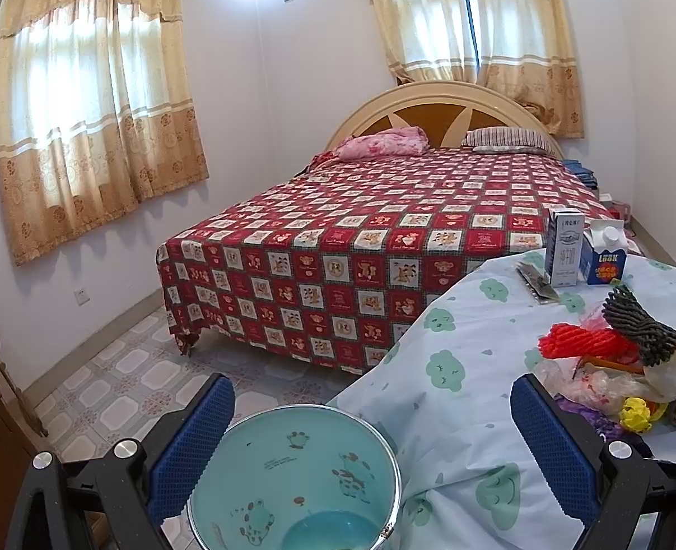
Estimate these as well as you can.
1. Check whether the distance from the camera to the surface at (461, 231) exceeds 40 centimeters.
Yes.
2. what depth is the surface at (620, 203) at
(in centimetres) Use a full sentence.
The photo places the surface at (620, 203) at a depth of 199.2 centimeters.
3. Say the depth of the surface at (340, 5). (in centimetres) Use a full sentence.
The surface at (340, 5) appears at a camera distance of 234.8 centimeters.
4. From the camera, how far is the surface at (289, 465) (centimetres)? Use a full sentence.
The surface at (289, 465) appears at a camera distance of 41.5 centimeters.
